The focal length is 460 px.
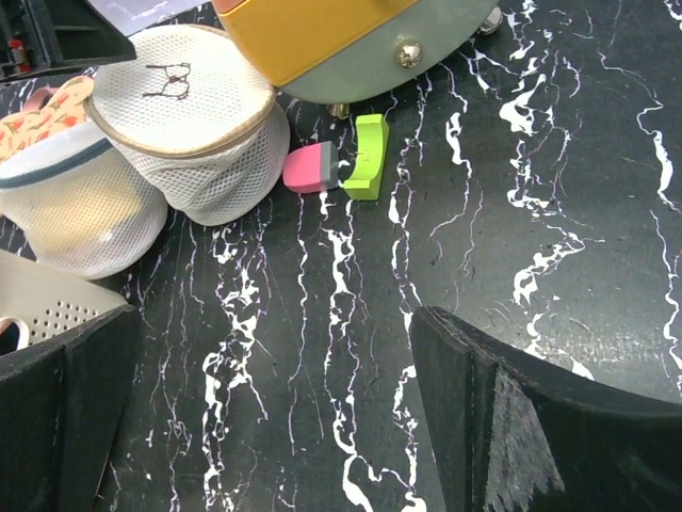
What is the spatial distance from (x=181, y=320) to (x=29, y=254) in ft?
1.012

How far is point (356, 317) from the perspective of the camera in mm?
399

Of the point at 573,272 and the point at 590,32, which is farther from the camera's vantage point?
the point at 590,32

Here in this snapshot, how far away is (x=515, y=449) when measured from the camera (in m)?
0.084

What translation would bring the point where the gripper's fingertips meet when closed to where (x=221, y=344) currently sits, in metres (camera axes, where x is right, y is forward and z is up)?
(-0.096, 0.295, -0.067)

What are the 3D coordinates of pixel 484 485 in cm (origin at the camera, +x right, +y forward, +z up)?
(2.9, 9.7, -4.7)

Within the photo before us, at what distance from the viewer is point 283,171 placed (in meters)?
0.455

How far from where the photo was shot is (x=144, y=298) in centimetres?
49.9

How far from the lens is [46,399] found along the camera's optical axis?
0.278ft

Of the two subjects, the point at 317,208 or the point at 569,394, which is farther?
the point at 317,208

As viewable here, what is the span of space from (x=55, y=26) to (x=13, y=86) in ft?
2.089

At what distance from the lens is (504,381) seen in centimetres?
8.8

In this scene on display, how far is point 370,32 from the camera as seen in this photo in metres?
0.368

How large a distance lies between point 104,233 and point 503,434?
0.465 meters

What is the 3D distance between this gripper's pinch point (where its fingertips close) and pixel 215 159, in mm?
248

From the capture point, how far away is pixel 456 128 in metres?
0.420

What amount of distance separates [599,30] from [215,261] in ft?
1.316

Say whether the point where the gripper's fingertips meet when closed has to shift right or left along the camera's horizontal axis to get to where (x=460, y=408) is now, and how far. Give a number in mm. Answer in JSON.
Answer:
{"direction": "right", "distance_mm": 49}

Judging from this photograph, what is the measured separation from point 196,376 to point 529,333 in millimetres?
299

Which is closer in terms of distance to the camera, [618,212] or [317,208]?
[618,212]

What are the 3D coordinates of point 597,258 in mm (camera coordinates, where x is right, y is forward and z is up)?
(182, 346, -2)

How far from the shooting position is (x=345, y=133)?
0.464 meters

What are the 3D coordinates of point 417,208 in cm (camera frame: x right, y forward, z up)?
(6.5, 41.0, 4.1)

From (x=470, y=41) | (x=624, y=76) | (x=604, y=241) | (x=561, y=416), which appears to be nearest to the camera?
(x=561, y=416)

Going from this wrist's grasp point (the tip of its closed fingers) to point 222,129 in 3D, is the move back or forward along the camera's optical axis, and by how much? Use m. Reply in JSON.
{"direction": "forward", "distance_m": 0.207}

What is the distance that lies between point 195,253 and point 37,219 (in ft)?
0.537

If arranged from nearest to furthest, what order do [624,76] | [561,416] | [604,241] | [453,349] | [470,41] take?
1. [561,416]
2. [453,349]
3. [604,241]
4. [624,76]
5. [470,41]
